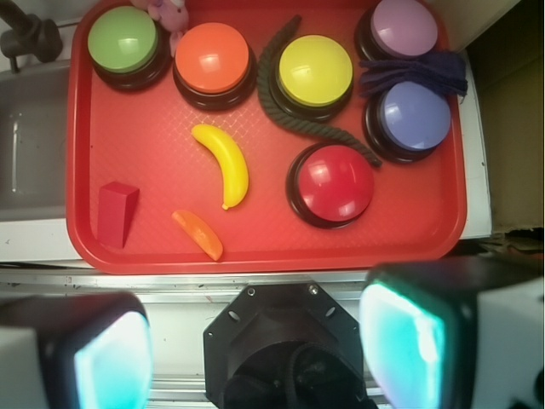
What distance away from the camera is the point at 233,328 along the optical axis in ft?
0.859

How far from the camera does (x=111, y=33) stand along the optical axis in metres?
0.260

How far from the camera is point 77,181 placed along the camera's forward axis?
0.914 ft

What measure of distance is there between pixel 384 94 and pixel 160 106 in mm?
228

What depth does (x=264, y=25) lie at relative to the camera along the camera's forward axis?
29.6cm

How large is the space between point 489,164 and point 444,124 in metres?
0.086

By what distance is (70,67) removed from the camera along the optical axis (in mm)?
280

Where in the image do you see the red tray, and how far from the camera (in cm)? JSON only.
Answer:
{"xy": [163, 128], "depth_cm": 29.0}

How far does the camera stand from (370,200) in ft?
0.952

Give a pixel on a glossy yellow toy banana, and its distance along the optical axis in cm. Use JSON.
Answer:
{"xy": [225, 164], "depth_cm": 27.2}

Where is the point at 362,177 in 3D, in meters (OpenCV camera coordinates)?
(0.098, -0.029, 0.264)

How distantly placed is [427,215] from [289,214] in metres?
0.147

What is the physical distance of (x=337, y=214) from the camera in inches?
10.36

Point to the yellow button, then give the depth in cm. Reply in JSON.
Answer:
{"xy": [316, 72], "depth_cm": 25.9}

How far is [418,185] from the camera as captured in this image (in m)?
0.291

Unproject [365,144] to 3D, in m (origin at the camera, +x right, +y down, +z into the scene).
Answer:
(0.112, -0.067, 0.292)

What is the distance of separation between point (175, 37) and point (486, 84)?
13.51 inches
